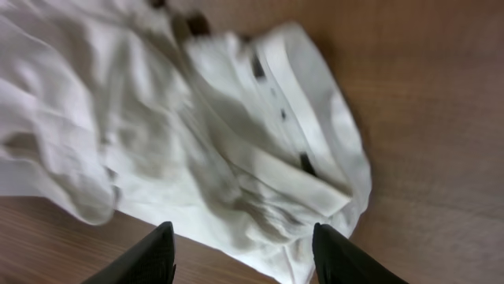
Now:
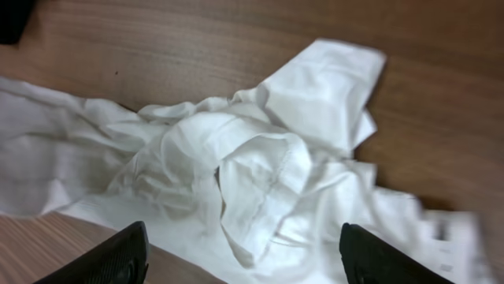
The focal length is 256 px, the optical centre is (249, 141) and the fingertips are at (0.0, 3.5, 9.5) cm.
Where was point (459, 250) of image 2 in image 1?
[279, 76]
